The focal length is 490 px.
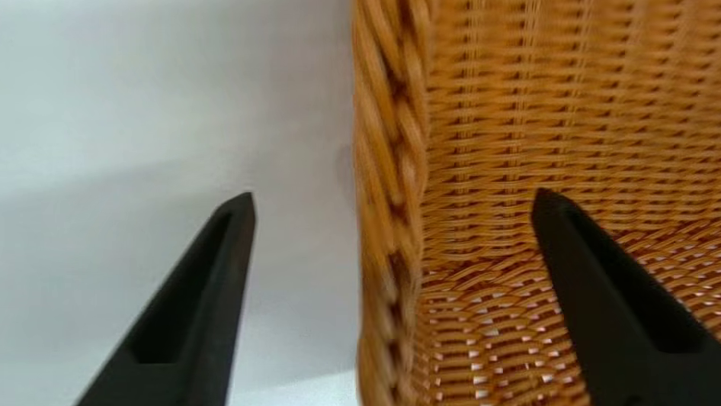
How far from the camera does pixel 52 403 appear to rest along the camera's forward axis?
0.20 meters

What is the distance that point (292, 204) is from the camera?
0.652 ft

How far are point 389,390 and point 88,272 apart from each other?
0.403 ft

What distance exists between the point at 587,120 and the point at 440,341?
0.11m

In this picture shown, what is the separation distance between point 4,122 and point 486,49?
16.3 centimetres

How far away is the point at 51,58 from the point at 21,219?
0.06 m

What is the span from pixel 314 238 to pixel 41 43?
0.377 ft

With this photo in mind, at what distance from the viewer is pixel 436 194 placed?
20.2 cm

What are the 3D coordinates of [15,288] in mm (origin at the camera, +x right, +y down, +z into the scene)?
(-125, 31, 177)

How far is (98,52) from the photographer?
15.7 cm

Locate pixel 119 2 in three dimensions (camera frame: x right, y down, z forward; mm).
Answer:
(-74, -61, 154)

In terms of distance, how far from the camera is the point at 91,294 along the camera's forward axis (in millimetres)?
187

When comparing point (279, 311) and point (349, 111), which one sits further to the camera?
point (279, 311)

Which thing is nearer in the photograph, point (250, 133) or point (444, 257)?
point (250, 133)

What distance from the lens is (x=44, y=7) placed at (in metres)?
0.15

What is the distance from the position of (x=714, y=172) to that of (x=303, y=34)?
0.21 meters

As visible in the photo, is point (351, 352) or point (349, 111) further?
point (351, 352)

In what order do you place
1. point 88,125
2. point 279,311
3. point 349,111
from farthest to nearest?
point 279,311 > point 349,111 > point 88,125

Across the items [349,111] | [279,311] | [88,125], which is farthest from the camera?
[279,311]

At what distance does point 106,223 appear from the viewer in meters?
0.18

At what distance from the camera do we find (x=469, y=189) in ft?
0.67

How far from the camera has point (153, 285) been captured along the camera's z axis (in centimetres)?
19.3

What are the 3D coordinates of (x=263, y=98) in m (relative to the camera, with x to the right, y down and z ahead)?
(-0.035, -0.038, 0.179)
